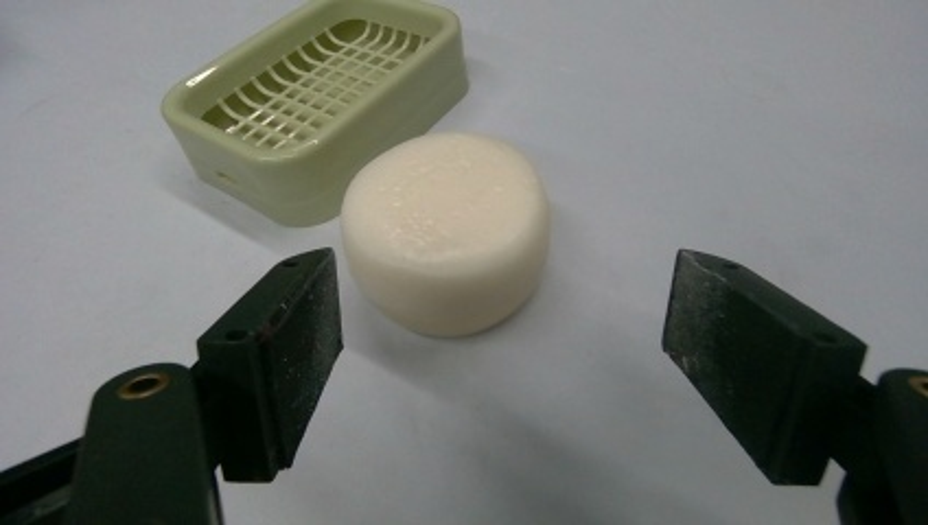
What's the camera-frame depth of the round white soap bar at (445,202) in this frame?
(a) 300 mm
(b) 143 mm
b
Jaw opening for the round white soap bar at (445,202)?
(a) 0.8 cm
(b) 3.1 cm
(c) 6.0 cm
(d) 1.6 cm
c
